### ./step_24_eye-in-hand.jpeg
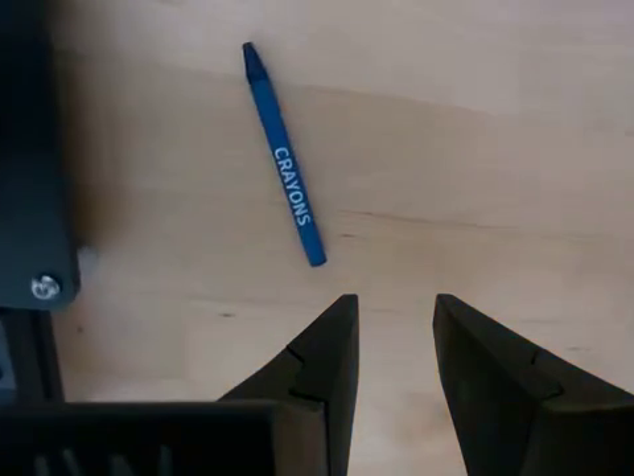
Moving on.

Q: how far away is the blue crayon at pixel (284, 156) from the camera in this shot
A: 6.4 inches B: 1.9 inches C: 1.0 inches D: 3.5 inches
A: A: 6.4 inches
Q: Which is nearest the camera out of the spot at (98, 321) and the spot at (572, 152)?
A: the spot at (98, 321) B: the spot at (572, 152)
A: B: the spot at (572, 152)
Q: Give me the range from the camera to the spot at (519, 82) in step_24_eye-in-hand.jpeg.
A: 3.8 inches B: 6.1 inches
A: B: 6.1 inches
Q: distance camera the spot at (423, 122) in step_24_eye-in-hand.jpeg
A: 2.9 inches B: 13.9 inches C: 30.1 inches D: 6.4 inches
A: D: 6.4 inches
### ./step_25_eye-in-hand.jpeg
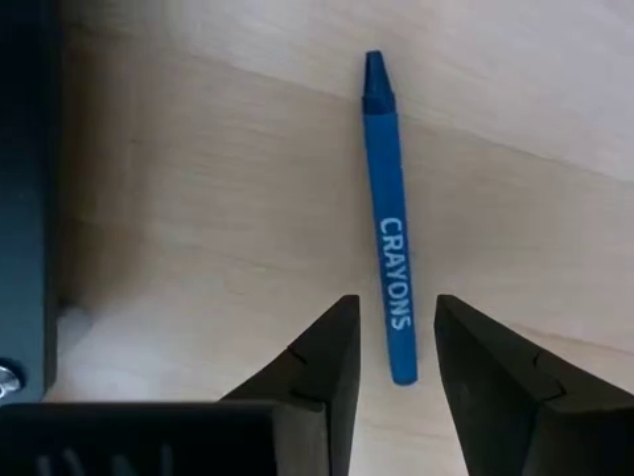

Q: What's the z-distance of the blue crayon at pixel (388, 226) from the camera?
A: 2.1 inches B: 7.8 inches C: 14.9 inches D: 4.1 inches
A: D: 4.1 inches
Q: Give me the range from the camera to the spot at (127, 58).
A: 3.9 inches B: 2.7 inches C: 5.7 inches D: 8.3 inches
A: A: 3.9 inches
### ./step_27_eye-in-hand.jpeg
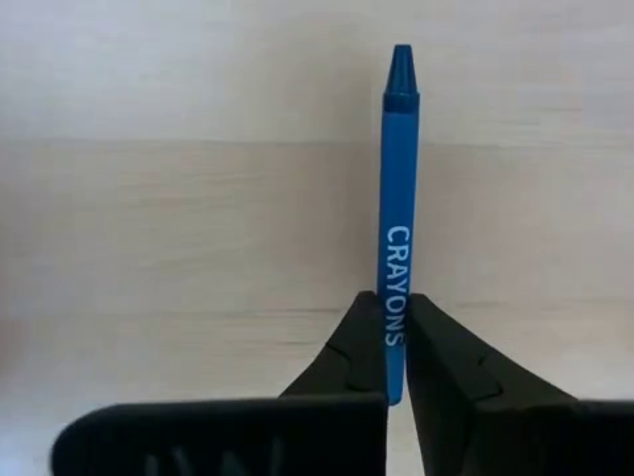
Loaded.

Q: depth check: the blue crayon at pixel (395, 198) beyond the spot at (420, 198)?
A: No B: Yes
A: A: No
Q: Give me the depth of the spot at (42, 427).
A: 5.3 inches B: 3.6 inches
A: A: 5.3 inches
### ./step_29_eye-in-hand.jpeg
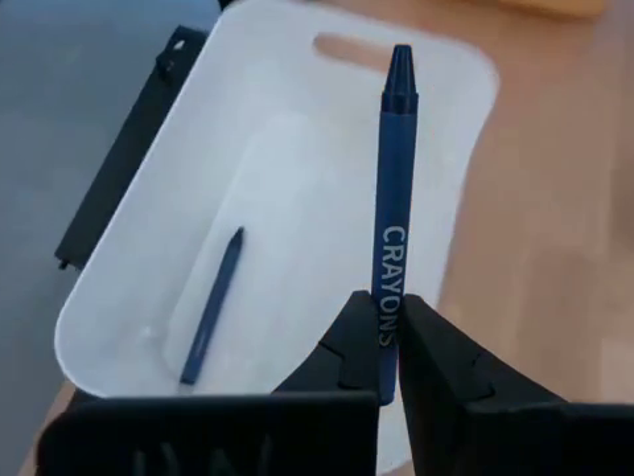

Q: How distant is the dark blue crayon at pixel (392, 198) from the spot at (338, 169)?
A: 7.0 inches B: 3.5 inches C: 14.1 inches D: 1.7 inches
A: A: 7.0 inches
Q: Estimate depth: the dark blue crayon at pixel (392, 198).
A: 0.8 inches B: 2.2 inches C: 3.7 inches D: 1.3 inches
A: C: 3.7 inches
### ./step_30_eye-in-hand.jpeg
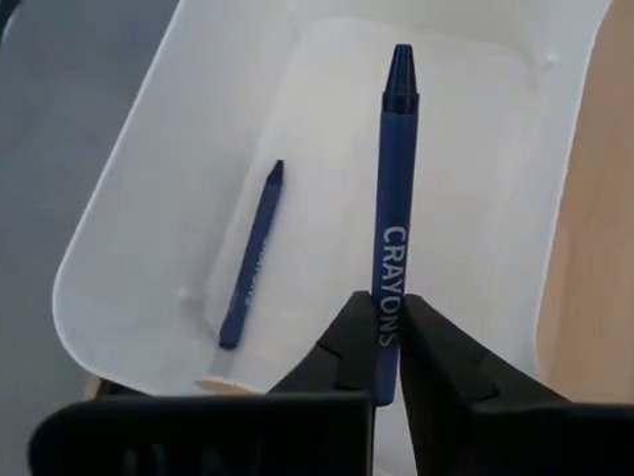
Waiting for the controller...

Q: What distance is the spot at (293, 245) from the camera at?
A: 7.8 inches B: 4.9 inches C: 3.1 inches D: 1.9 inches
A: A: 7.8 inches
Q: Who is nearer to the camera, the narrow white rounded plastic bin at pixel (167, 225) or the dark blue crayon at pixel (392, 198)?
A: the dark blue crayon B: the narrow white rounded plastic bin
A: A: the dark blue crayon
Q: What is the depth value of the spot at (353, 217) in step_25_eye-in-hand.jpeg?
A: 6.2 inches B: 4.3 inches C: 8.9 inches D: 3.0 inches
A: B: 4.3 inches
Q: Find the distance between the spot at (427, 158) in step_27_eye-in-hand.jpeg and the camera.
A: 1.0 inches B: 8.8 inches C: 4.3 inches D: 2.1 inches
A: C: 4.3 inches
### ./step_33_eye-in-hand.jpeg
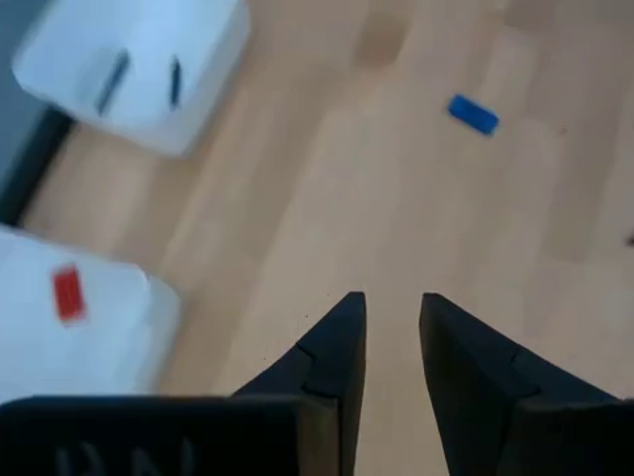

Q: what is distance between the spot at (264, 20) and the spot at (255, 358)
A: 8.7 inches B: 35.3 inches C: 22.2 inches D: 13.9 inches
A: D: 13.9 inches
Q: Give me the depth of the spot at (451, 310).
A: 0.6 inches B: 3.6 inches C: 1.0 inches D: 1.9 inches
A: B: 3.6 inches
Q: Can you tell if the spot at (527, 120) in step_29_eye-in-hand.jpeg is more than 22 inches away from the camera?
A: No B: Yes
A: A: No
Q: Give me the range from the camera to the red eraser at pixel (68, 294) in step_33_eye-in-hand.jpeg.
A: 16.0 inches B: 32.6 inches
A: A: 16.0 inches
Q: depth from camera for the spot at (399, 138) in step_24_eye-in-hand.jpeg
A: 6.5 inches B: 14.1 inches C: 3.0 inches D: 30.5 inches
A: A: 6.5 inches
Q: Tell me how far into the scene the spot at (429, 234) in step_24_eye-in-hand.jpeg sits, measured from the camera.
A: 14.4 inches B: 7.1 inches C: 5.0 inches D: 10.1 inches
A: B: 7.1 inches
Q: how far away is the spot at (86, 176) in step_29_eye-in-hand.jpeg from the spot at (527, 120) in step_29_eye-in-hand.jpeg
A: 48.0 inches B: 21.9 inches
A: A: 48.0 inches
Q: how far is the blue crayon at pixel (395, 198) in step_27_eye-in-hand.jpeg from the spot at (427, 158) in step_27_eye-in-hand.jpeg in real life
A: 1.0 inches
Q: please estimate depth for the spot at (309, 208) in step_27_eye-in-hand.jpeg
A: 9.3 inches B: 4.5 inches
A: B: 4.5 inches
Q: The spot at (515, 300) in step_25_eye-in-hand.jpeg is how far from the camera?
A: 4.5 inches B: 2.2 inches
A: A: 4.5 inches
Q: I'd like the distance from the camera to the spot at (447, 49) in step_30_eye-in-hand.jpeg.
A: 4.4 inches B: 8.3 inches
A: B: 8.3 inches
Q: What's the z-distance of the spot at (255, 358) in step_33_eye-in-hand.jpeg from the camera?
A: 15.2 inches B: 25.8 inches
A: A: 15.2 inches
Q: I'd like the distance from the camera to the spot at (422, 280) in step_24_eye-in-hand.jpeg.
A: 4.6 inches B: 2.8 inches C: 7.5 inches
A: C: 7.5 inches
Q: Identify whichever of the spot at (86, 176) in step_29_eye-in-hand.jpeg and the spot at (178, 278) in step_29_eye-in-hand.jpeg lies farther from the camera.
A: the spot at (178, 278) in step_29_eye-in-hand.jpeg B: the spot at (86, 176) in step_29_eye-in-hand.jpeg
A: B: the spot at (86, 176) in step_29_eye-in-hand.jpeg
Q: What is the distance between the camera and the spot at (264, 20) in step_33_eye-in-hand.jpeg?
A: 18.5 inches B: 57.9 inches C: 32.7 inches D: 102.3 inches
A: A: 18.5 inches
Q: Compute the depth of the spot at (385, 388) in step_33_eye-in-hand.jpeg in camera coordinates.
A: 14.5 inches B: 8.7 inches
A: A: 14.5 inches
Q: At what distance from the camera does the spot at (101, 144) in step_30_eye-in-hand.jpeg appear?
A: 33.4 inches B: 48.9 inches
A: B: 48.9 inches
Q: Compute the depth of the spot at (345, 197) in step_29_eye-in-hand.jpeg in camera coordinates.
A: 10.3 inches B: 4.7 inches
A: A: 10.3 inches
